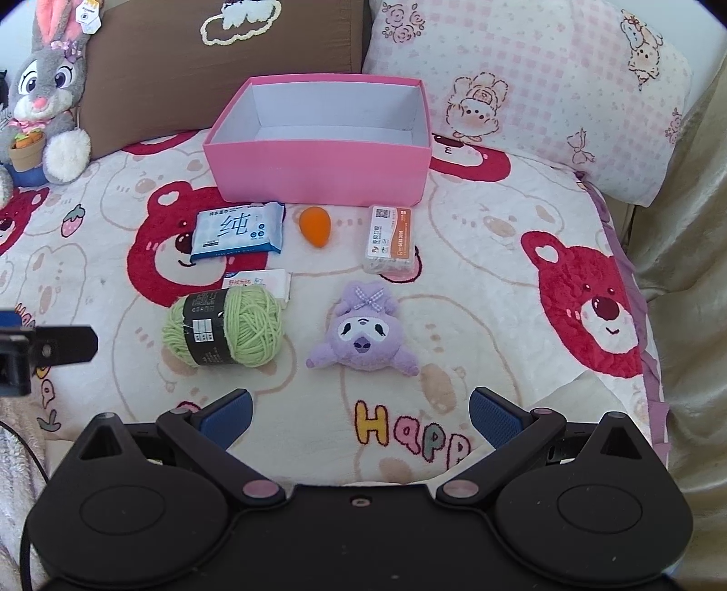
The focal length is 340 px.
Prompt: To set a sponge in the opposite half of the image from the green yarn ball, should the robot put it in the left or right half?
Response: right

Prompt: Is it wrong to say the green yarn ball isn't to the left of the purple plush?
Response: yes

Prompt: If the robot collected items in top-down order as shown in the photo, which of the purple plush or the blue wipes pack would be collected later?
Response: the purple plush

